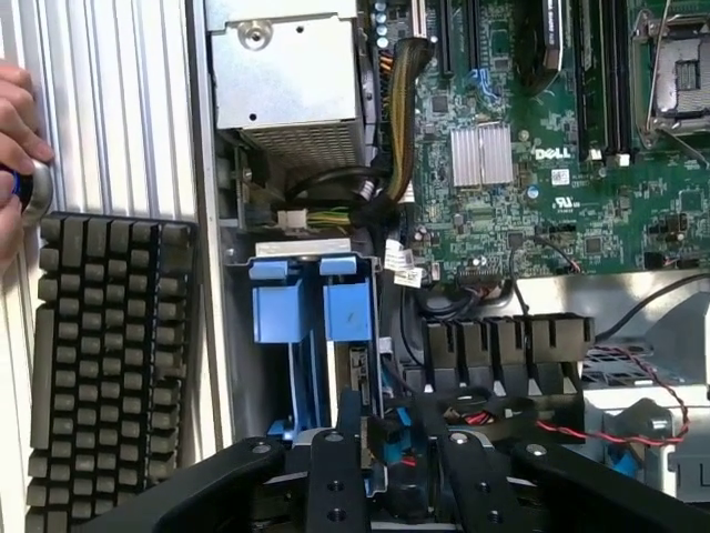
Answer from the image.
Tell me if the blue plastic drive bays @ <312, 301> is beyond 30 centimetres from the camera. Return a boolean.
false
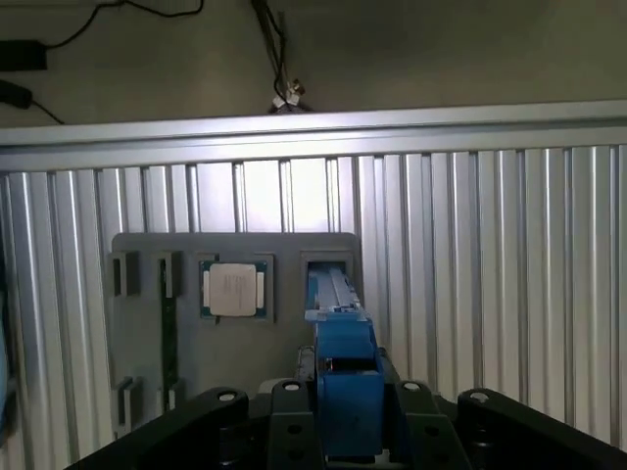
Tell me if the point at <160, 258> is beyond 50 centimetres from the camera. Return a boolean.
false
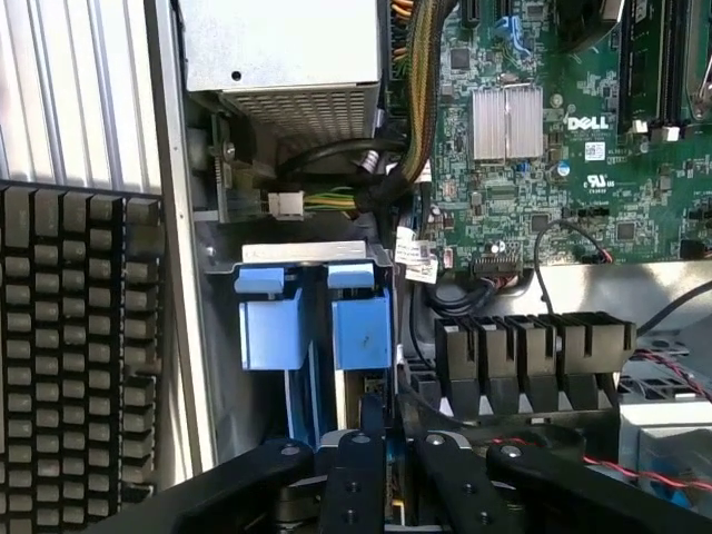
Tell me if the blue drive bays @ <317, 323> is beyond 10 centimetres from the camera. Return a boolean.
true
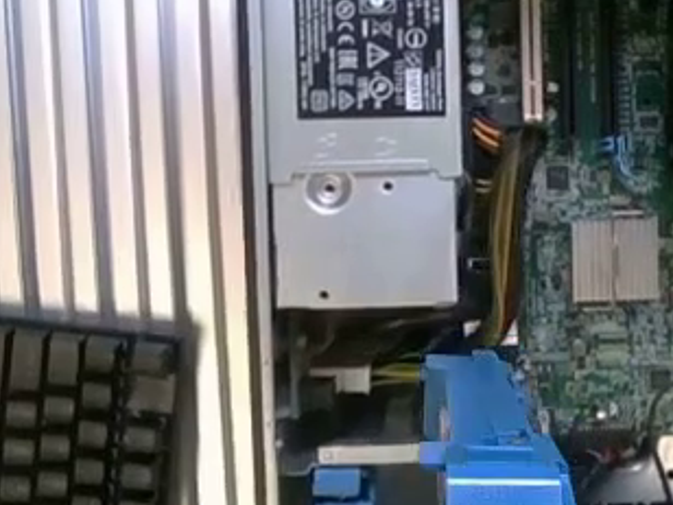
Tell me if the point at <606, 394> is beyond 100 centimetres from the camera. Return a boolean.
false
